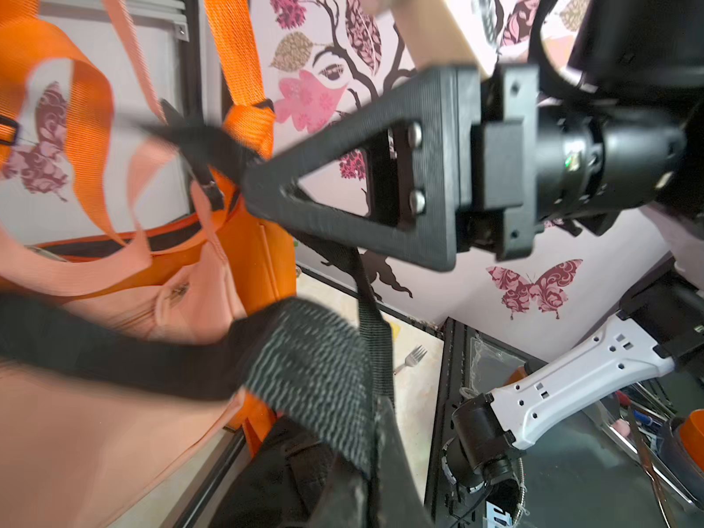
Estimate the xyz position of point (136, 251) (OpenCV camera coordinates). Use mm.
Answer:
(-155, -9, 220)

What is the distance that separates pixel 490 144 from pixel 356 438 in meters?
0.093

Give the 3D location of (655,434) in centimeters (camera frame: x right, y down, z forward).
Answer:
(63.7, 33.4, 60.2)

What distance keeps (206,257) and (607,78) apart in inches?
11.64

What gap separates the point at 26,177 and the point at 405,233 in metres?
0.692

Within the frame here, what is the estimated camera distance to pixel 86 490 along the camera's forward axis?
0.621ft

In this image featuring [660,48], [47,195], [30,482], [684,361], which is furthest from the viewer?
[47,195]

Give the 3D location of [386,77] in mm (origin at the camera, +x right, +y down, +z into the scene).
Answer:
(68, -336, 554)

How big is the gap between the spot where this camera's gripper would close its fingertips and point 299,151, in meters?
0.088

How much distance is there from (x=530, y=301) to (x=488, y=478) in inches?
16.13

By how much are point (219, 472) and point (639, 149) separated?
20.36 inches

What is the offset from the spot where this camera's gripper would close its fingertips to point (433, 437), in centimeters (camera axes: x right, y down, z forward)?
(13.9, 23.6, 42.2)

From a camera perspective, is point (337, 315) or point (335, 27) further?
point (335, 27)

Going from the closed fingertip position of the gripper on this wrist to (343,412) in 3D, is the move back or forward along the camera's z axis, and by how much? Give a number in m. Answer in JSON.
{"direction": "back", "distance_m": 0.026}

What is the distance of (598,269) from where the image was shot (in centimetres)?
58.4

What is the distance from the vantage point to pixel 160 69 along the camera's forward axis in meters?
0.631

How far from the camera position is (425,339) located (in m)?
0.695

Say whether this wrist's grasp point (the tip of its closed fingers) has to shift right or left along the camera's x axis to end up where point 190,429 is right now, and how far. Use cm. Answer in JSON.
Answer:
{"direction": "left", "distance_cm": 12.3}

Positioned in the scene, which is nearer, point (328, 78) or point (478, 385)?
point (328, 78)

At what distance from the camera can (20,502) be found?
0.182 m

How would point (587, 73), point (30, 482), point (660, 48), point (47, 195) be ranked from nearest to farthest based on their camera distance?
1. point (660, 48)
2. point (587, 73)
3. point (30, 482)
4. point (47, 195)

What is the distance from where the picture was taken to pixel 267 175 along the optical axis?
0.349 ft

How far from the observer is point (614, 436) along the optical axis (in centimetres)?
59.0

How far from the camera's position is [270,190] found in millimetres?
107

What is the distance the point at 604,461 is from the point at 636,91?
2.321ft

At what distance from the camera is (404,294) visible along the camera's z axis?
30.83 inches

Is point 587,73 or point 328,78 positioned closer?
point 587,73
